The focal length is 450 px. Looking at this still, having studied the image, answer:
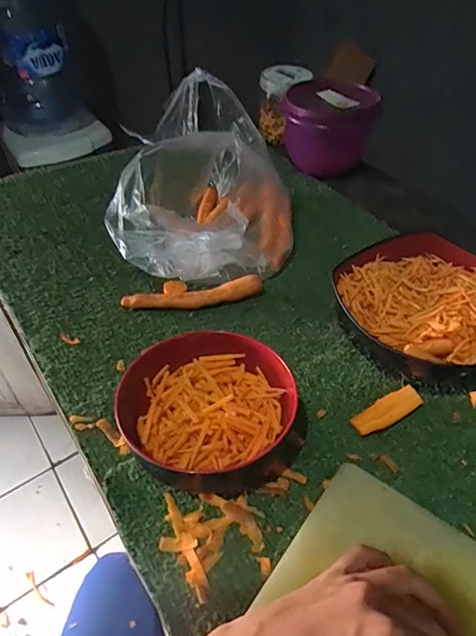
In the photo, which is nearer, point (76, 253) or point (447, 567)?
point (447, 567)

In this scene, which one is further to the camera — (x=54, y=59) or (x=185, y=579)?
(x=54, y=59)

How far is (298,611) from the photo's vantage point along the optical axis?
26.7 cm

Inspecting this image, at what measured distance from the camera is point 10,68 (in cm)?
103.9

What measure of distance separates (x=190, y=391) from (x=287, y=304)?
7.91 inches

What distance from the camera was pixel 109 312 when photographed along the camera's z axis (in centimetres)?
51.3

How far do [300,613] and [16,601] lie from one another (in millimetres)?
1290

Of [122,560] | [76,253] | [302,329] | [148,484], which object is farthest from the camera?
[122,560]

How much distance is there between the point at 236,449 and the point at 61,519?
1238 millimetres

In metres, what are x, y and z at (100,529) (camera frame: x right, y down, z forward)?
(-0.409, 0.627, 1.333)

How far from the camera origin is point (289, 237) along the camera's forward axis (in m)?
0.60

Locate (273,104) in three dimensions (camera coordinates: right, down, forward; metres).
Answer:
(0.062, -0.372, 0.784)

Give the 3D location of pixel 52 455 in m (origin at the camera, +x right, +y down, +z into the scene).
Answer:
(-0.624, 0.462, 1.515)

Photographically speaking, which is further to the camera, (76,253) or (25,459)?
(25,459)

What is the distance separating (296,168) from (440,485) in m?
0.55

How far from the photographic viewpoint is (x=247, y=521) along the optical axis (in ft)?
1.14

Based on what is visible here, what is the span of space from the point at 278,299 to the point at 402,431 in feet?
0.69

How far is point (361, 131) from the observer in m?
0.68

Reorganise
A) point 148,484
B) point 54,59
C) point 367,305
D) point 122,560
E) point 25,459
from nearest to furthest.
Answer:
point 148,484
point 367,305
point 122,560
point 54,59
point 25,459

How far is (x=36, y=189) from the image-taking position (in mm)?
700

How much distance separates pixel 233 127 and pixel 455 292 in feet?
1.25

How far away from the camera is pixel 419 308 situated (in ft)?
1.45

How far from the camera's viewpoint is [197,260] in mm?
499
